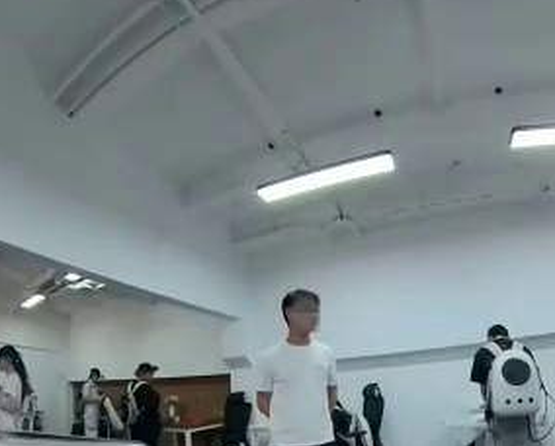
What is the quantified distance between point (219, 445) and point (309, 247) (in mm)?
3297

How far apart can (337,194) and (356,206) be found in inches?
14.59

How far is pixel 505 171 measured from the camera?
3084mm

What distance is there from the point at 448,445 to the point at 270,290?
11.142 ft

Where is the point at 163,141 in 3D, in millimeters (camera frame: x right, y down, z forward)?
(-1268, -917, 3519)

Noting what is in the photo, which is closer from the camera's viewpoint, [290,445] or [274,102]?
[290,445]

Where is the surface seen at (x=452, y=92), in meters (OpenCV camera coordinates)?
(1.529, -1.334, 2.556)

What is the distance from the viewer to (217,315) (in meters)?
4.285

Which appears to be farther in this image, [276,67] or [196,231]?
[196,231]

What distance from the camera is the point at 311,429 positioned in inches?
54.04

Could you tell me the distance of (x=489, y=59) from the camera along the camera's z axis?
2.189 meters

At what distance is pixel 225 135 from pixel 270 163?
61.0cm

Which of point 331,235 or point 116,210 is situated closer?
point 116,210

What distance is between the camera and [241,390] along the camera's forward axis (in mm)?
4156

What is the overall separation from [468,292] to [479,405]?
143.5cm

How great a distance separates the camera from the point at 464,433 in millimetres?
1726

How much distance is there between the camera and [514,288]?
9.123ft

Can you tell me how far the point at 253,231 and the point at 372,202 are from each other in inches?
72.05

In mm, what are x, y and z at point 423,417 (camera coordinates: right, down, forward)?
(1655, 2272, 2711)

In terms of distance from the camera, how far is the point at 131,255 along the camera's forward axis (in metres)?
3.271

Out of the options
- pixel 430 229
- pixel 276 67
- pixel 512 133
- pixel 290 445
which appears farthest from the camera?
pixel 430 229

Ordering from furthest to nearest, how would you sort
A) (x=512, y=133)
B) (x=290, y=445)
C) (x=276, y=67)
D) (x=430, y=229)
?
(x=430, y=229) > (x=276, y=67) > (x=512, y=133) > (x=290, y=445)

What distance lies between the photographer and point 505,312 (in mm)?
2726
